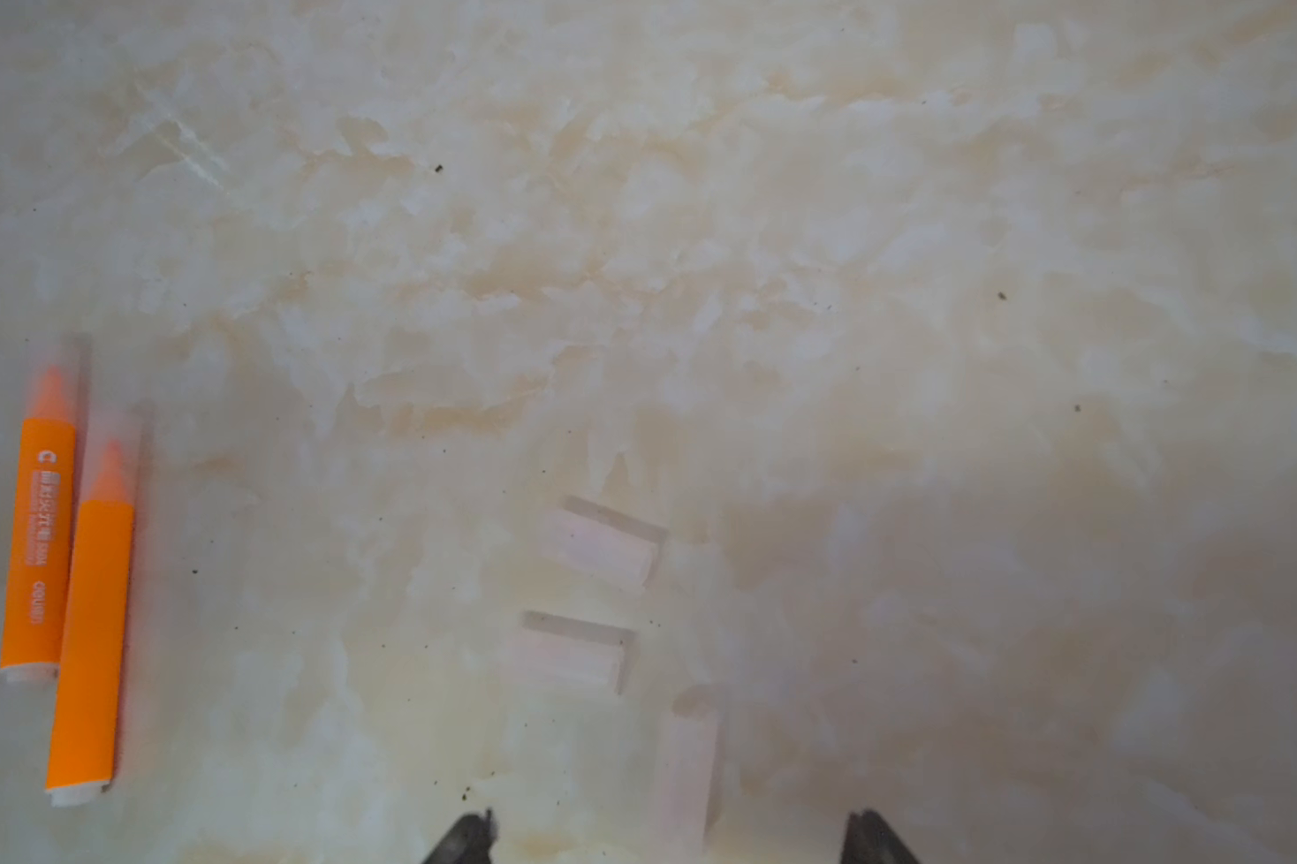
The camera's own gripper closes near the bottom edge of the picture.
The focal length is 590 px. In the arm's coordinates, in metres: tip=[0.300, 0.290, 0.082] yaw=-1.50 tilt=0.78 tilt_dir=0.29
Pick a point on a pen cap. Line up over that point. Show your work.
Pen cap: pixel (685, 765)
Spot straight below the gripper: (721, 787)
Offset right in the picture ≈ -0.011 m
Offset up in the picture ≈ 0.006 m
Picture right, in the arm's axes = (cos(yaw), sin(yaw)) = (cos(-1.50), sin(-1.50)) = (0.071, -0.997)
Picture up, in the arm's axes = (-sin(yaw), cos(yaw)) = (0.997, 0.071)
Move = offset right * picture right + offset up * picture up = -0.011 * (0.071, -0.997) + 0.006 * (0.997, 0.071) = (0.005, 0.011) m
New position = tip + move = (0.300, 0.290) + (0.005, 0.011) = (0.305, 0.301) m
Length of the move = sqrt(0.005^2 + 0.011^2) = 0.012 m
Lined up to begin with (within 0.02 m)? 0.012 < 0.02, so yes
